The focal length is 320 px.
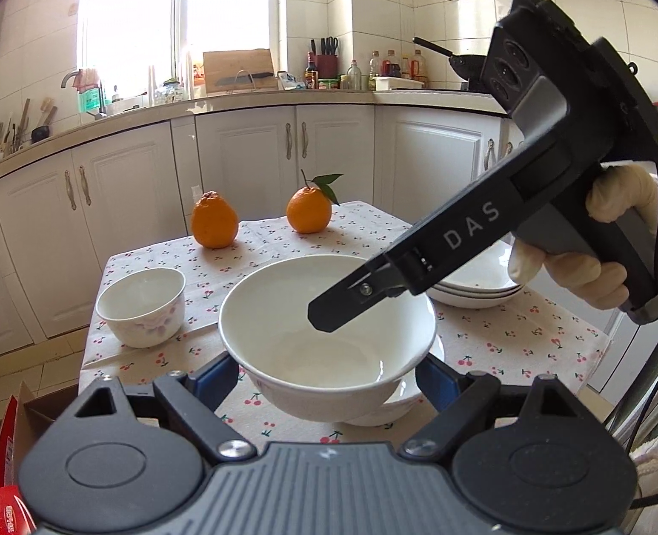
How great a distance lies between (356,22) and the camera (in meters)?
1.255

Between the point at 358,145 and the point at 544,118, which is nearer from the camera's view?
the point at 544,118

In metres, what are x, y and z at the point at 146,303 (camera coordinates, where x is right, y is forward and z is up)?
(-0.218, 0.333, -0.041)

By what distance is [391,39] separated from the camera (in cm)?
135.6

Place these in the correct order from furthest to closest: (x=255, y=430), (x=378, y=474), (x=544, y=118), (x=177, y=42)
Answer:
(x=177, y=42)
(x=255, y=430)
(x=544, y=118)
(x=378, y=474)

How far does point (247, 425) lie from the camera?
0.222m

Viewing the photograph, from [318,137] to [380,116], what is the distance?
294 millimetres

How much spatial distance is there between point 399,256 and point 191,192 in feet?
3.639

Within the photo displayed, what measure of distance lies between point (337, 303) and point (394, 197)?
128.3cm

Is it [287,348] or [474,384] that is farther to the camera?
[287,348]

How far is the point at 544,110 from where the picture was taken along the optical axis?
11.2 cm

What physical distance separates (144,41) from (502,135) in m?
1.654

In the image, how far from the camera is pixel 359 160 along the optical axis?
1.334m

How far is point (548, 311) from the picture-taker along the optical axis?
34.2 centimetres

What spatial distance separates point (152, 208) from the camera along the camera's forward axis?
992 millimetres

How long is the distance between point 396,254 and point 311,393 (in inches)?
2.18

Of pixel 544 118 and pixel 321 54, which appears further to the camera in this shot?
pixel 321 54

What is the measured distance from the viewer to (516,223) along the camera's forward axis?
3.53 inches

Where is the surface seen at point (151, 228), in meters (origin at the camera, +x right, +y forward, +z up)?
(-0.641, 1.018, 0.145)

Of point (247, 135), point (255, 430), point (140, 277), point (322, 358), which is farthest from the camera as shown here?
point (247, 135)

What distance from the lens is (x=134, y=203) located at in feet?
3.106

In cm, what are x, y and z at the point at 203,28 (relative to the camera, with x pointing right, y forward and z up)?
(-65.0, 121.0, 125.3)

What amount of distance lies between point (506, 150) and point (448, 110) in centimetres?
25.5
